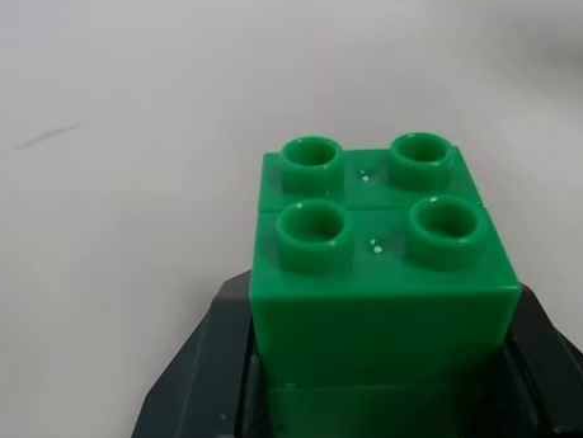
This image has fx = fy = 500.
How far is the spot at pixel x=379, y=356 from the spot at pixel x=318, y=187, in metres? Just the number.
0.03
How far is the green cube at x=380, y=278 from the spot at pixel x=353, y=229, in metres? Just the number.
0.01
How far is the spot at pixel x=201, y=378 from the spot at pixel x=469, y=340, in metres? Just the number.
0.04
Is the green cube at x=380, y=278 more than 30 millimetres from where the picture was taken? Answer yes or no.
yes
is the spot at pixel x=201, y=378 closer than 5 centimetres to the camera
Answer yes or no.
no
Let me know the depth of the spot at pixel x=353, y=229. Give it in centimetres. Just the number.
7
